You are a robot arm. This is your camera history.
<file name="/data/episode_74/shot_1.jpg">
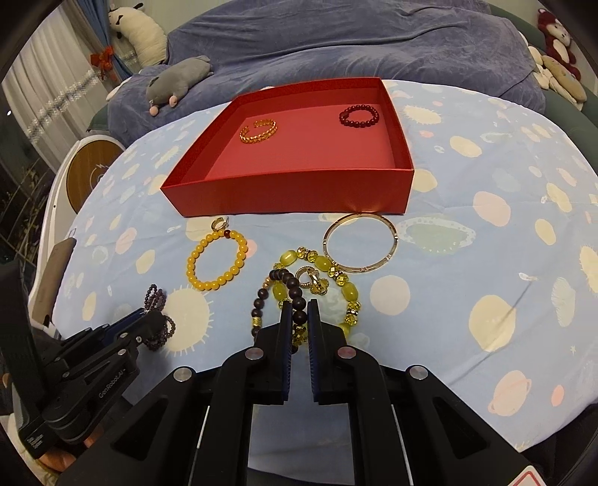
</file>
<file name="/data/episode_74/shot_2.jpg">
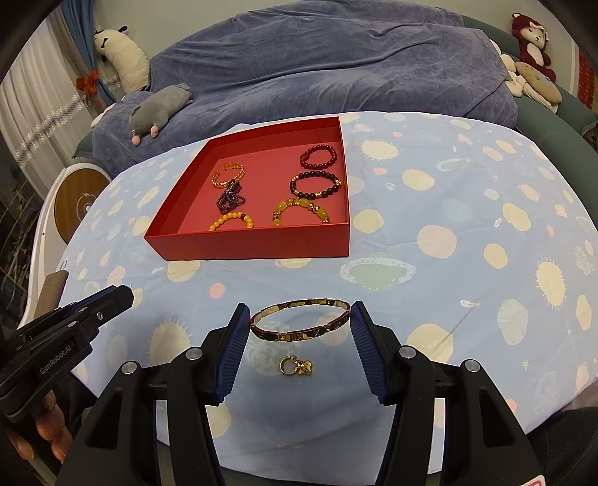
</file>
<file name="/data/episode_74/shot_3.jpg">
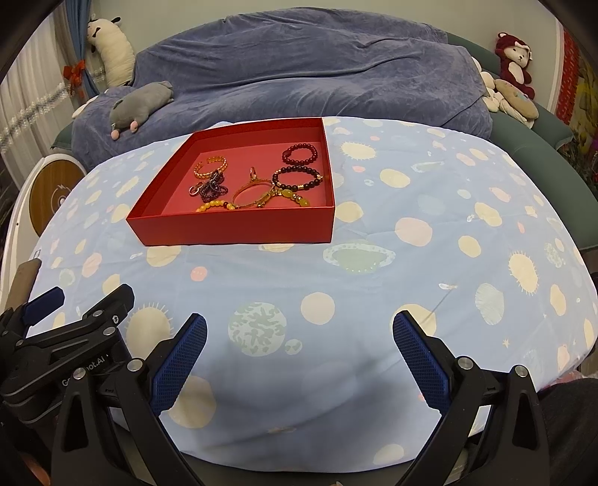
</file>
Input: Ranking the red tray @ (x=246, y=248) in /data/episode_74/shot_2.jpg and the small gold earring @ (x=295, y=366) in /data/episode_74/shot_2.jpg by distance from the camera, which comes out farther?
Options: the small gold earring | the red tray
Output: the red tray
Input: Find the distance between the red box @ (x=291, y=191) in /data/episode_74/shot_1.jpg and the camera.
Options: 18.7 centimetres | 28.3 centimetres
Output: 18.7 centimetres
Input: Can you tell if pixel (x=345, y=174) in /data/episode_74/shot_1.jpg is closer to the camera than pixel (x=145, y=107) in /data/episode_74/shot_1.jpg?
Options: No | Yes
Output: Yes
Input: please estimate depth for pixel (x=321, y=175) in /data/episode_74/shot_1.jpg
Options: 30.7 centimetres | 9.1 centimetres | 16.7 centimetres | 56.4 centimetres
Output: 16.7 centimetres
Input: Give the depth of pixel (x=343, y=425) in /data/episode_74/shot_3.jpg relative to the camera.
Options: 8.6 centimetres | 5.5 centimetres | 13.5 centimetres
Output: 13.5 centimetres
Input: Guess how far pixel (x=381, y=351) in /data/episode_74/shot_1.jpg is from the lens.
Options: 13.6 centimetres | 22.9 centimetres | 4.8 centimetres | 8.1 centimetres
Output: 13.6 centimetres
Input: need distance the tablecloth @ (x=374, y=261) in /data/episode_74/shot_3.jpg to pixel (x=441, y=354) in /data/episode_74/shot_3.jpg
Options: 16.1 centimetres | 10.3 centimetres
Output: 16.1 centimetres
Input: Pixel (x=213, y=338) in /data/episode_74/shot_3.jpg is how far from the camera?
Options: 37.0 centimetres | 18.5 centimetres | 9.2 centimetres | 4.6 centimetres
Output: 18.5 centimetres
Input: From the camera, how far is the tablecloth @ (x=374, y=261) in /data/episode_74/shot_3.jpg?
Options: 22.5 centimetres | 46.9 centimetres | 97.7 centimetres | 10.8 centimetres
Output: 22.5 centimetres
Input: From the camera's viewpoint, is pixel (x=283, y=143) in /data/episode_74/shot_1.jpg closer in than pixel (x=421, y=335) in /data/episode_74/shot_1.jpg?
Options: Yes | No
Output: No
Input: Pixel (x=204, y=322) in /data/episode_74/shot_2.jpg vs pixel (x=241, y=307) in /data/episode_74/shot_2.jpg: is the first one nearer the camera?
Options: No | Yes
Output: No
